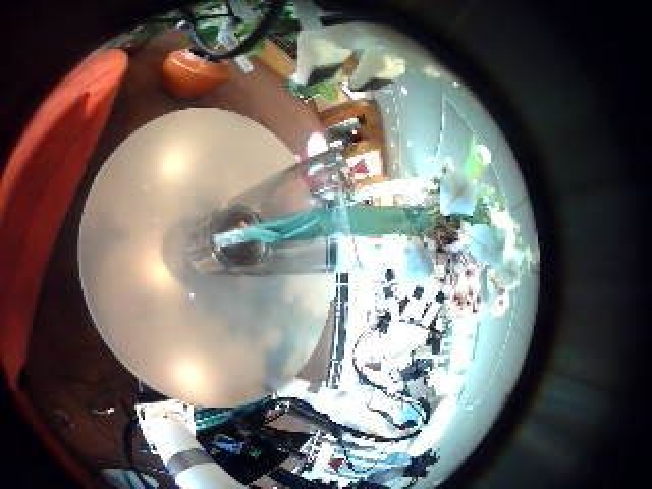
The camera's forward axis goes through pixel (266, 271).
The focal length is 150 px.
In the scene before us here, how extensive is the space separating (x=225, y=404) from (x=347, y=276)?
10.838ft

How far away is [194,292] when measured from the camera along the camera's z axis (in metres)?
0.255

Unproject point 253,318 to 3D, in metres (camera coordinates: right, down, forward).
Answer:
(-0.028, 0.114, 0.353)

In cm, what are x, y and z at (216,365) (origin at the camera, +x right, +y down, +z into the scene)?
(-9.9, 19.2, 27.1)

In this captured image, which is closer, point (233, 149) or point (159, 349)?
point (159, 349)

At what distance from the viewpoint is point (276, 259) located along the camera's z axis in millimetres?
151

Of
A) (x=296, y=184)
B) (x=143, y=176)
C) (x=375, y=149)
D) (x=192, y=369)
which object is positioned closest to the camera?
(x=296, y=184)

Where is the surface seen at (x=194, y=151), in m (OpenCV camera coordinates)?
(-0.151, -0.256, 0.252)

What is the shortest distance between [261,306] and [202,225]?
244 mm

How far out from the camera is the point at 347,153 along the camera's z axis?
440.7 centimetres

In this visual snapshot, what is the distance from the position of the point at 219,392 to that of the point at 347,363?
10.588ft

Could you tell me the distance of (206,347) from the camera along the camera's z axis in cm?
26.1

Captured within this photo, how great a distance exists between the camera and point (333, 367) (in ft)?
8.697

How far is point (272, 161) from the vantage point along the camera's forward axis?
0.444 m

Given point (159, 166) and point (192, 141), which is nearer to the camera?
point (159, 166)

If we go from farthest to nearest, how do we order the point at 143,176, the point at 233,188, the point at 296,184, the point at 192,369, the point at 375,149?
1. the point at 375,149
2. the point at 233,188
3. the point at 192,369
4. the point at 143,176
5. the point at 296,184

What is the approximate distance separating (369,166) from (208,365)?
7153 mm

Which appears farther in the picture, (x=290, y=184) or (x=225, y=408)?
(x=225, y=408)

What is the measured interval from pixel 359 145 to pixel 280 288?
692.9cm

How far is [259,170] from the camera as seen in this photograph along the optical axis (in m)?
0.397

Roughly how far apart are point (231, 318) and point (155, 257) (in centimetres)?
18.6

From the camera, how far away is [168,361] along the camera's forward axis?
8.07 inches

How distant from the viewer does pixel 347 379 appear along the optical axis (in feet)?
7.893
